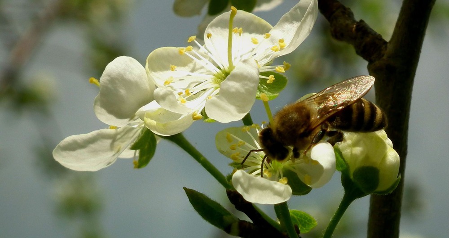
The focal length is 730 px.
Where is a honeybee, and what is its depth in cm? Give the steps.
Position in the image: (321, 119)
Edge pixels: (243, 160), (372, 102)
Size in pixels = sqrt((372 - 243)^2 + (160 - 102)^2) = 141 px
Real size ≈ 1.4 cm
Depth = focal length * real size / size in pixels = 730 * 1.4 / 141 = 7.2 cm
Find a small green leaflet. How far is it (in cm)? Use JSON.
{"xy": [145, 147], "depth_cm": 7.7}
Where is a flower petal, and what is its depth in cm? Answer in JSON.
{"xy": [94, 148], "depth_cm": 7.5}
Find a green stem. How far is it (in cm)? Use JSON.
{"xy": [199, 158], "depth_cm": 7.5}
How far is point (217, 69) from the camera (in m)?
0.077
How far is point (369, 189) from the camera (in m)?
0.071
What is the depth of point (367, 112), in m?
0.070
